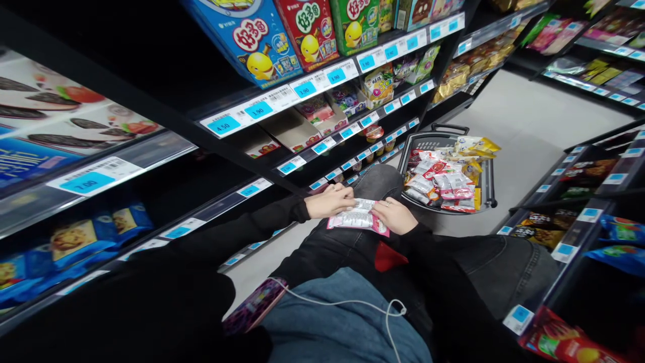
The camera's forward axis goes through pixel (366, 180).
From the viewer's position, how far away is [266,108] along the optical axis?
295mm

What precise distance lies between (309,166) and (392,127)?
1.516 feet

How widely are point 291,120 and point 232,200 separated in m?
0.38

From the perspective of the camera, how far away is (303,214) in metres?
0.30

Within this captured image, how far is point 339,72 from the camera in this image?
335 mm

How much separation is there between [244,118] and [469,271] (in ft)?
1.92

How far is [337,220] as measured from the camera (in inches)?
13.12

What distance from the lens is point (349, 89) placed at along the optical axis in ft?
1.67

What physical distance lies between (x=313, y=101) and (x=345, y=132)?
0.475 feet

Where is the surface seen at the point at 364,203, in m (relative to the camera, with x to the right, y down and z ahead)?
(-0.004, 0.071, 0.370)

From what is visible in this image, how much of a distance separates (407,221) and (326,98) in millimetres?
507

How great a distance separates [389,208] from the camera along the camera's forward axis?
346mm

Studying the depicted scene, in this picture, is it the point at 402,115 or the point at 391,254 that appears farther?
the point at 402,115

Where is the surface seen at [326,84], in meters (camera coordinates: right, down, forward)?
(-0.081, -0.259, 0.333)

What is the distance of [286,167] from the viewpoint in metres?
0.48

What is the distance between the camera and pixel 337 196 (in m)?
0.34

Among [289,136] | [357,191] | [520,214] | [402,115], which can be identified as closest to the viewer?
[357,191]

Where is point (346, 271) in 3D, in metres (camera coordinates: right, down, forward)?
(-0.035, 0.221, 0.297)

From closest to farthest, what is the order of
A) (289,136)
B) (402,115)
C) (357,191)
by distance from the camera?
(357,191) → (289,136) → (402,115)

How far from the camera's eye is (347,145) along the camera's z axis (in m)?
0.79

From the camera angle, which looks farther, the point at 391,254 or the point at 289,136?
the point at 289,136

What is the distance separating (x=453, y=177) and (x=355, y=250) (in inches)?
19.19
